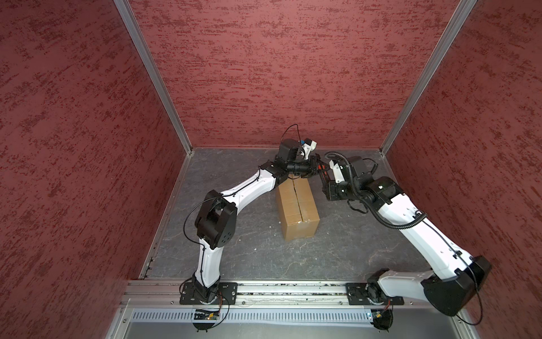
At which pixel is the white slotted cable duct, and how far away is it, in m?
(186, 317), 0.715 m
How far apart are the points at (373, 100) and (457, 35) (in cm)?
35.9
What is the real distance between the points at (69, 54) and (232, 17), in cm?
50.2
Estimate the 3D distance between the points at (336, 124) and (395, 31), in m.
0.46
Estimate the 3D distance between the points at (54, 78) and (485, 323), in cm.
143.9
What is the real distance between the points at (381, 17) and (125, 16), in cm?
92.3
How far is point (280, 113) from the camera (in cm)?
105.9
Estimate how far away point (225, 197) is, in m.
0.53
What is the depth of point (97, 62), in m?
0.64
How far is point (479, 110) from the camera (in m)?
0.68
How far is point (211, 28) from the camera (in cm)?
77.6
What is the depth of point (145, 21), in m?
0.77
